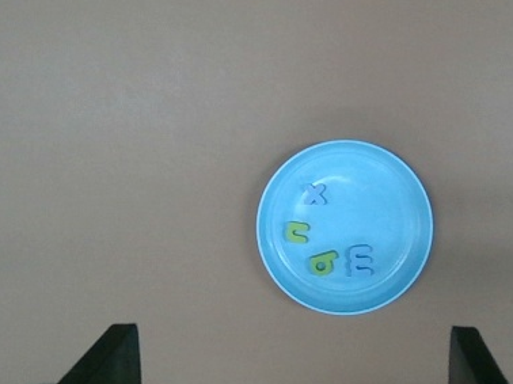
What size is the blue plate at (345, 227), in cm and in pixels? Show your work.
Actual size ≈ 19.9 cm
Opposite edges: (257, 227), (432, 227)
Size in the image = 432 − 257 = 175 px
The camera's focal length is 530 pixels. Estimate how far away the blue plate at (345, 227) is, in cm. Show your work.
Distance = focal length × actual size / size in the image = 530 × 19.9 / 175 = 60.3 cm
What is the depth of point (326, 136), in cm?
61.8
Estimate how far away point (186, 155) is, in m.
0.615
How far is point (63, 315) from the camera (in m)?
0.619
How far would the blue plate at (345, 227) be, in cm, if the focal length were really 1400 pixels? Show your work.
Distance = focal length × actual size / size in the image = 1400 × 19.9 / 175 = 159.2 cm
